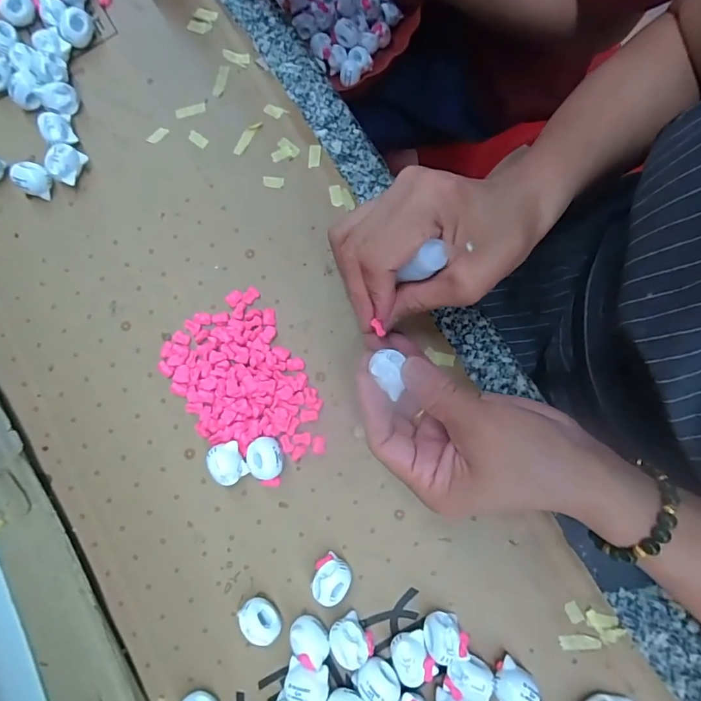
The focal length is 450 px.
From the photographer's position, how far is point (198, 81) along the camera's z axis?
1.079 ft

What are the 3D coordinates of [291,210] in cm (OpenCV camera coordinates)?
(-4.1, -9.6, 30.8)

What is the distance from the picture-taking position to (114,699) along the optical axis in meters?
0.25

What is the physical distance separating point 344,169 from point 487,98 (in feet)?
0.80

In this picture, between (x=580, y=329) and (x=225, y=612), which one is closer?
(x=225, y=612)

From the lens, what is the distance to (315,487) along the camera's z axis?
0.924ft

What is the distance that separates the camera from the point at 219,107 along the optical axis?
12.83 inches

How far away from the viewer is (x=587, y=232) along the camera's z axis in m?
0.40

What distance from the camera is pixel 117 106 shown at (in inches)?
13.14

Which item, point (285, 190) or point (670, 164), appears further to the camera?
point (285, 190)

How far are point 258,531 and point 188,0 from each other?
39.0cm

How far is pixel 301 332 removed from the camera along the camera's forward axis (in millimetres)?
296

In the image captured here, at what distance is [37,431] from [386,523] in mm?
240

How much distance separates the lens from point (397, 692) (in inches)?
9.57

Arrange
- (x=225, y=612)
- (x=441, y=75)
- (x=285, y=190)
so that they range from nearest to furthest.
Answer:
(x=225, y=612) < (x=285, y=190) < (x=441, y=75)

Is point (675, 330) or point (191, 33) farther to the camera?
point (191, 33)

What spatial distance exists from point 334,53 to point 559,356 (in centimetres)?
36.6

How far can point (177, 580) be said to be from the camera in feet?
0.91

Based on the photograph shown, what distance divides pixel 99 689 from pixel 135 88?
1.305 feet

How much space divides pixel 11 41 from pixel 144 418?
299 mm

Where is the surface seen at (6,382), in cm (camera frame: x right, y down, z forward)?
(-23.7, 2.2, 30.5)

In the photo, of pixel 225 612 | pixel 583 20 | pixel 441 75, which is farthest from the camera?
pixel 441 75

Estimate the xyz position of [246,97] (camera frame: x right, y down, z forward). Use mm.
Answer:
(-76, -184, 325)
